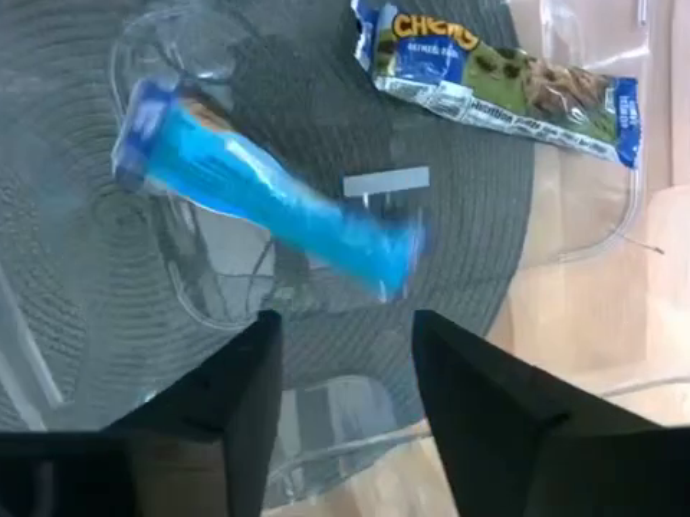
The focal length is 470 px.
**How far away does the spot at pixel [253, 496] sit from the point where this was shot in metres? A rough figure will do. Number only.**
0.07

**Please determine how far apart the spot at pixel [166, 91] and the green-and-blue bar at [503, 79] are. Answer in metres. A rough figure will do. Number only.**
0.14

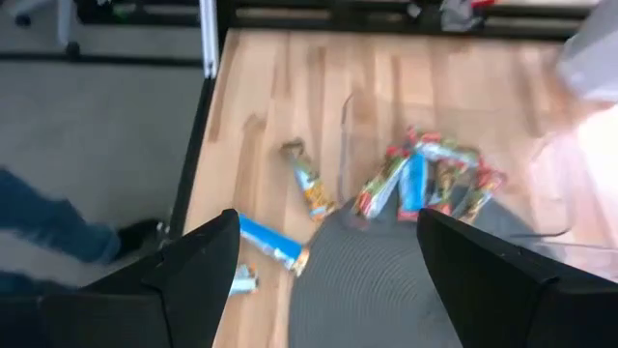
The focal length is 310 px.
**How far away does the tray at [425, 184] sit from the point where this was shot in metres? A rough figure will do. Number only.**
0.44

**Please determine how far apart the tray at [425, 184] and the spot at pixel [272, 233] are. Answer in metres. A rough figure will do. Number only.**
0.22

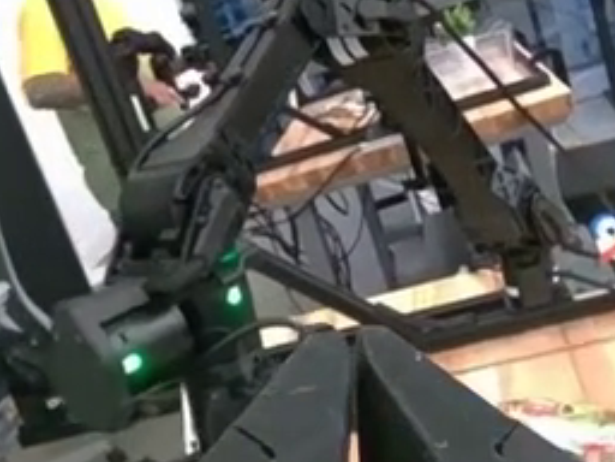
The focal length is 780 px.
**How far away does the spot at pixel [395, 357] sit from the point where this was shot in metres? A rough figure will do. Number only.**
0.09

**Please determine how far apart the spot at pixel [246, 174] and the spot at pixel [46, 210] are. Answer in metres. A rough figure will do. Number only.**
3.07

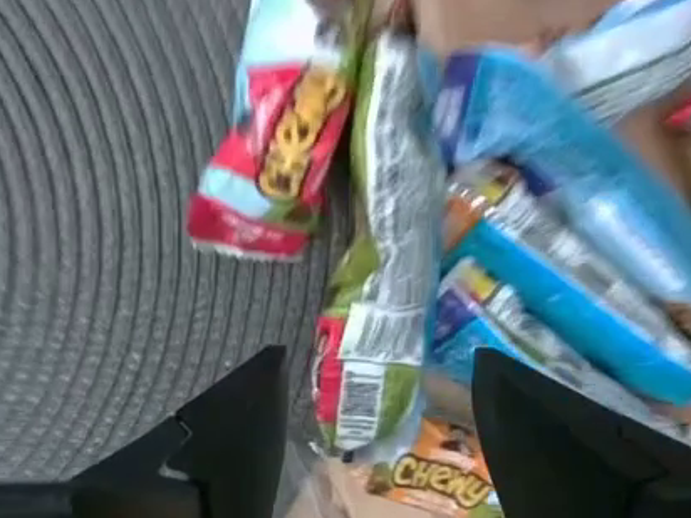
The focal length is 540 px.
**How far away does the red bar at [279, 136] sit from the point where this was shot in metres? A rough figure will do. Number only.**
0.13

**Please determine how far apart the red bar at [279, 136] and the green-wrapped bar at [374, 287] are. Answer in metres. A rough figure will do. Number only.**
0.04

